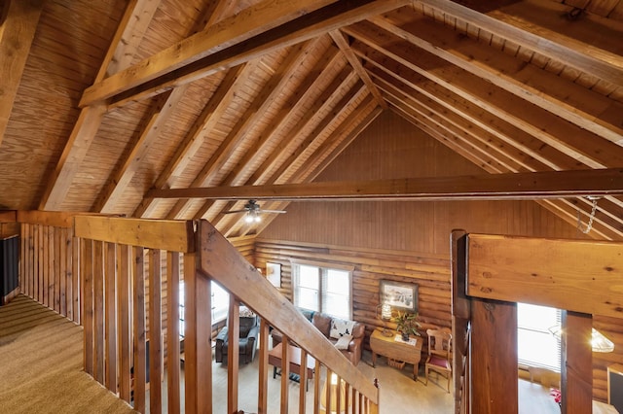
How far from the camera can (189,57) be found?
200 cm

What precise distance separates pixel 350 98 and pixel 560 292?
490 centimetres

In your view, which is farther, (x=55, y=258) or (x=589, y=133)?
(x=55, y=258)

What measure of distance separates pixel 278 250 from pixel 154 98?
585 centimetres

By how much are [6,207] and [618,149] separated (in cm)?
647

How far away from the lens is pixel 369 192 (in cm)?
349

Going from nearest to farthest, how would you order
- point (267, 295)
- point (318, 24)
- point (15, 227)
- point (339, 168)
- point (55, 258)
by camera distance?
point (267, 295)
point (318, 24)
point (55, 258)
point (15, 227)
point (339, 168)

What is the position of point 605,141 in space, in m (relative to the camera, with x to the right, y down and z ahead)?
(2.34, -0.52, 2.14)

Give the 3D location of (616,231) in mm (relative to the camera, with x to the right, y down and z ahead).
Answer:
(4303, 350, 3812)

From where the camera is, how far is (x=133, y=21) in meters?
2.42

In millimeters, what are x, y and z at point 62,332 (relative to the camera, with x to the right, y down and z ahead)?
(-2037, 1033, 2215)

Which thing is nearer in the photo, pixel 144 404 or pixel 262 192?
pixel 144 404

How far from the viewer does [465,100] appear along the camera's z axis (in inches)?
116

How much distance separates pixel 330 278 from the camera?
7770mm

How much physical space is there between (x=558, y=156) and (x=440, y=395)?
5.03 meters

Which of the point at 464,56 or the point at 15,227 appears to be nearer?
the point at 464,56

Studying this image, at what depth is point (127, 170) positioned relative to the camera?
12.4ft

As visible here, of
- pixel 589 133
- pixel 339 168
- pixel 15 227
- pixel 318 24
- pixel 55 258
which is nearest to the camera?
pixel 318 24

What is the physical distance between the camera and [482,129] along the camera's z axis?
3.51 meters

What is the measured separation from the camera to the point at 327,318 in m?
7.01

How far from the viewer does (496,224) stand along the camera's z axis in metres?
5.62

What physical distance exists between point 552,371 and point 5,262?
26.8ft

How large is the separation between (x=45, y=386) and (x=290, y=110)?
4053 millimetres
